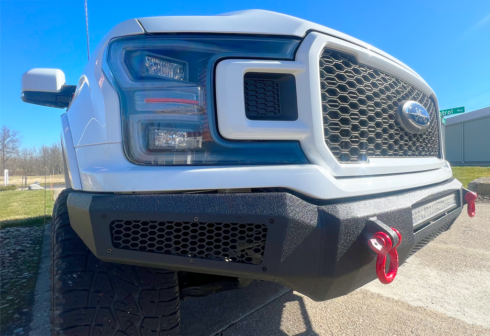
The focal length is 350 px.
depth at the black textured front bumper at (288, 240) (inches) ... 44.5
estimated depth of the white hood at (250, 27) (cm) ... 128.6
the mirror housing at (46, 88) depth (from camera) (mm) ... 1692
